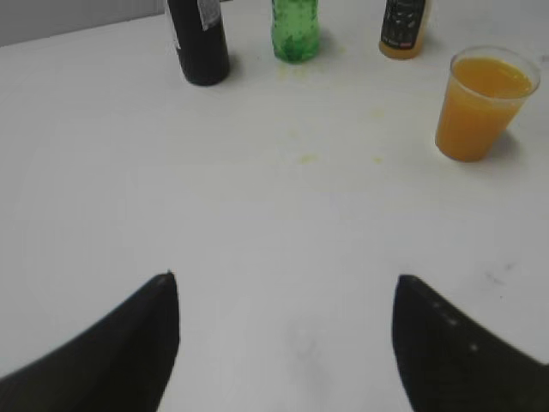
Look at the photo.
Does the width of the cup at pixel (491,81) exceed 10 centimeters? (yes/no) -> No.
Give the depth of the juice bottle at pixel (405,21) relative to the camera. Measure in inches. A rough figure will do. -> Roughly 20 inches.
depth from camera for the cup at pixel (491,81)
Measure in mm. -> Roughly 373 millimeters.
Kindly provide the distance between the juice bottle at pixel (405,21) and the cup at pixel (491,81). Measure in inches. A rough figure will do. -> Roughly 7 inches.
